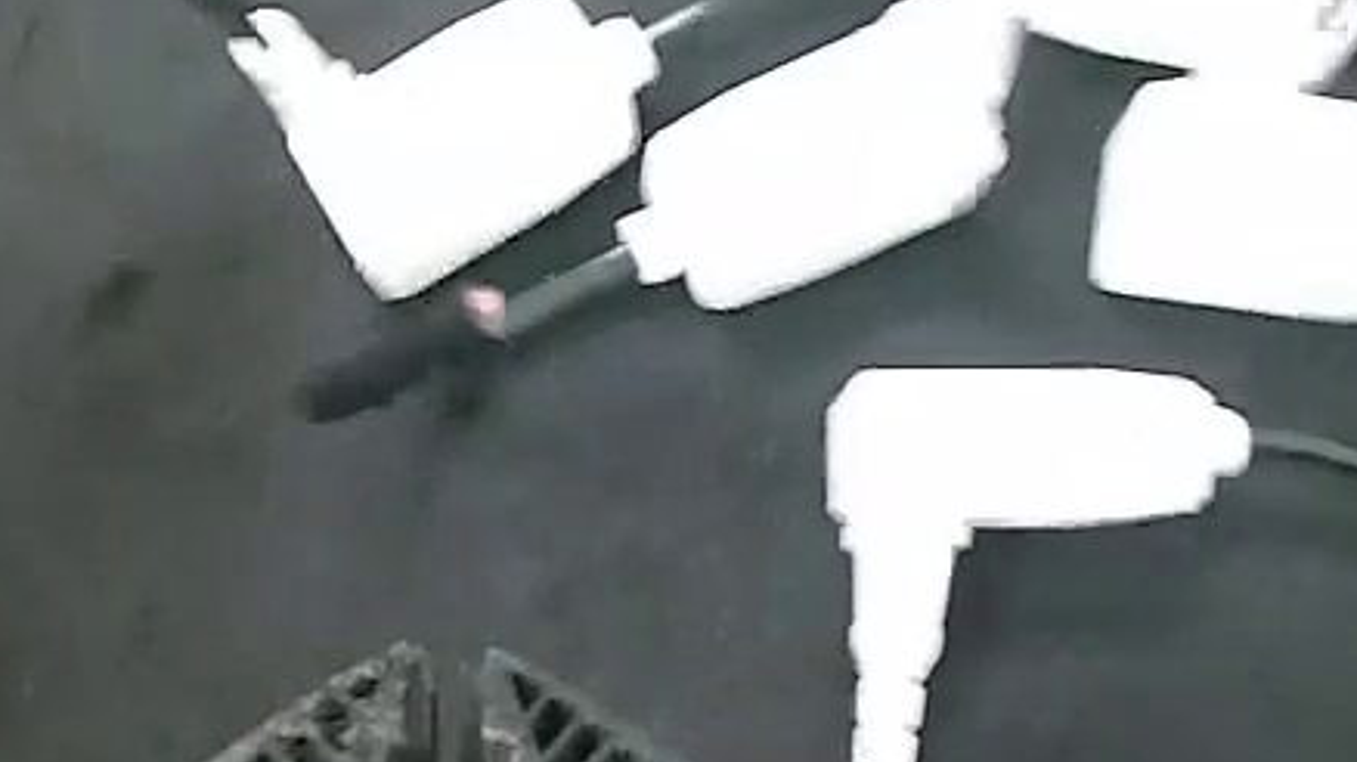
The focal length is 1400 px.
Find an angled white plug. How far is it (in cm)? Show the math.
Pixel: (1259, 199)
Edge pixels: (1293, 318), (1323, 97)
Span in pixels = sqrt((1323 - 1293)**2 + (318 - 97)**2) = 223 px
Actual span ~ 3.3 cm
Distance from the camera = focal length * actual span / span in pixels = 1400 * 3.3 / 223 = 20.7 cm
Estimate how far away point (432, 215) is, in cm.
22.0
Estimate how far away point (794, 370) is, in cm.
22.7
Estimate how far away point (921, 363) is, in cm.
22.6
